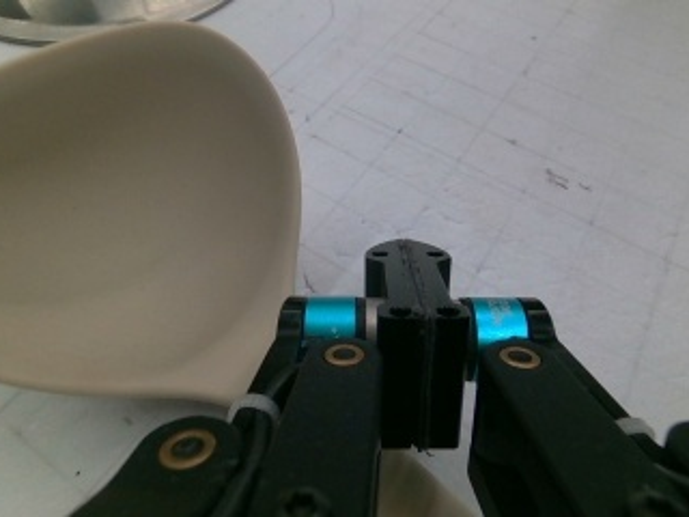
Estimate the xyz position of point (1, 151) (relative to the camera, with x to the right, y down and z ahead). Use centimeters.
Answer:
(-6.4, -2.0, 8.8)

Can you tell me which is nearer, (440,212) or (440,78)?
(440,212)

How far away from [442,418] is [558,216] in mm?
97

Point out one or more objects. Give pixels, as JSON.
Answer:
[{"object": "spoon bowl", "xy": [97, 216]}]

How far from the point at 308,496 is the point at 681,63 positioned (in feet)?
0.775

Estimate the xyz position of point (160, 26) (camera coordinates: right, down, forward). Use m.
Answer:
(-0.036, -0.046, 0.092)

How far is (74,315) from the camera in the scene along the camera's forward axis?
107mm

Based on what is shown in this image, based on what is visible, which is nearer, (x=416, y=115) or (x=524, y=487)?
(x=524, y=487)

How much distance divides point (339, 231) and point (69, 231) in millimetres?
70

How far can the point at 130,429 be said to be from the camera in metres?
0.108

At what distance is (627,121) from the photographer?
17.3 cm

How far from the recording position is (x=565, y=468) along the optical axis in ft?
0.157

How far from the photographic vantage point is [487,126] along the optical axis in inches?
6.64

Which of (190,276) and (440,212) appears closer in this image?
(190,276)

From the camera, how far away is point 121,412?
11.0 cm

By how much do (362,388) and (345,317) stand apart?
21 millimetres

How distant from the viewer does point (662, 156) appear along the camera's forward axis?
0.538 feet

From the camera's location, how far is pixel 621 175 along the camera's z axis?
158 mm
